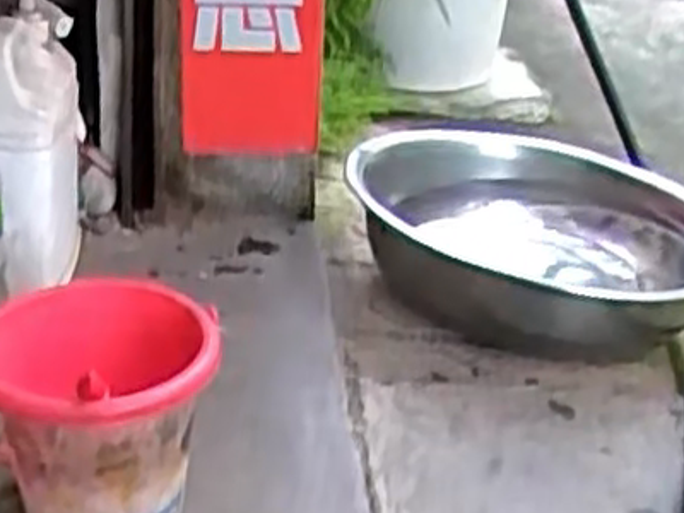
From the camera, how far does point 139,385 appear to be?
0.678 m

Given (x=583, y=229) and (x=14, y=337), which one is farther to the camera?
(x=583, y=229)

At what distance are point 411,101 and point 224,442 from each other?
1.087 meters

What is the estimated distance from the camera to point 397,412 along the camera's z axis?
3.000 feet

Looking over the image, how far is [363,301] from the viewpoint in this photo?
1094 millimetres

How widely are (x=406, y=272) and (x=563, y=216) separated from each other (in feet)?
0.790

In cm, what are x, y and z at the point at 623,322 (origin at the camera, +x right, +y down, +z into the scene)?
(23.0, 5.4, 98.9)

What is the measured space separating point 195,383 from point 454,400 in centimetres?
31.6

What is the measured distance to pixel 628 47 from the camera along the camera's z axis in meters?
2.642

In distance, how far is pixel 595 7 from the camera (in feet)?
8.572

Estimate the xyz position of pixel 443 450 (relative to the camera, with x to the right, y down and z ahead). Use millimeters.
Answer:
(74, 141, 872)

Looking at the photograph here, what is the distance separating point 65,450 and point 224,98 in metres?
0.588

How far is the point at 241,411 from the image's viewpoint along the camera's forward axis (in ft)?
2.836

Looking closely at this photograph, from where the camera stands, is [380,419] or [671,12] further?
[671,12]

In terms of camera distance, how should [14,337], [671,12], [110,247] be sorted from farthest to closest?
[671,12] → [110,247] → [14,337]

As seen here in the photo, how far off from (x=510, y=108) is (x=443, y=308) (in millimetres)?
955

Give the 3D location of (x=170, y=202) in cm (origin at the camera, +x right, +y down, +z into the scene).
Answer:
(-16.9, -5.3, 114.6)

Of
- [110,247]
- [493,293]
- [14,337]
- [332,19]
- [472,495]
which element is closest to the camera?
[14,337]

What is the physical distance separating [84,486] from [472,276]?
405 mm

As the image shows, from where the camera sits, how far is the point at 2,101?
34.59 inches

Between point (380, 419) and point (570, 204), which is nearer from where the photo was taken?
point (380, 419)

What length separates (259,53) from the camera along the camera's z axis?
1.118m

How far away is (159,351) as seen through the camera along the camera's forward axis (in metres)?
0.703
